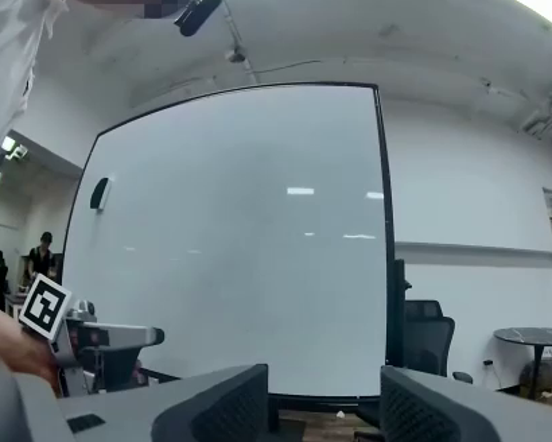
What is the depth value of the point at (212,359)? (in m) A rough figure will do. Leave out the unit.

0.42

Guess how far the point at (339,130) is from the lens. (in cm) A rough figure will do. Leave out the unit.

55

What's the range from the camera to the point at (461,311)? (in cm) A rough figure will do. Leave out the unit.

115

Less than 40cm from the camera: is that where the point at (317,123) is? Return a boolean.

false

